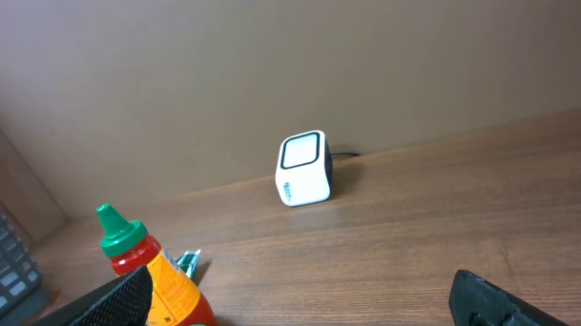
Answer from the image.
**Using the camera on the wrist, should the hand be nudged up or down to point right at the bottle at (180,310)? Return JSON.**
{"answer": "down"}

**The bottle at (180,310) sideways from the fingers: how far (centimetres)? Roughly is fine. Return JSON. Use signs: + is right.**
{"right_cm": -12}

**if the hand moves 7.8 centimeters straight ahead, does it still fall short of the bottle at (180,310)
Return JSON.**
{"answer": true}

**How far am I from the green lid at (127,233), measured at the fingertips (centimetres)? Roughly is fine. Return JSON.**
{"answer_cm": 25}

